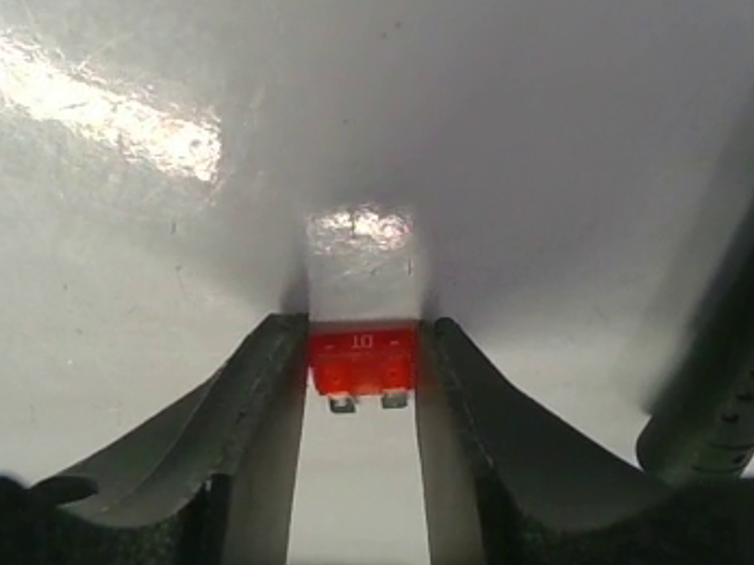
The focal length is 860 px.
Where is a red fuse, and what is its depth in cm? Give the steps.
Pixel: (361, 359)
Endpoints: (362, 324), (362, 398)
Size in pixels = 398 - 324 = 74 px
Actual size: about 1.3 cm
Depth = focal length * actual size / size in pixels = 860 * 1.3 / 74 = 15.1 cm
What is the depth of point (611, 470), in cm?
8.0
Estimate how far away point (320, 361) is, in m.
0.150
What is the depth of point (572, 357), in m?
0.155
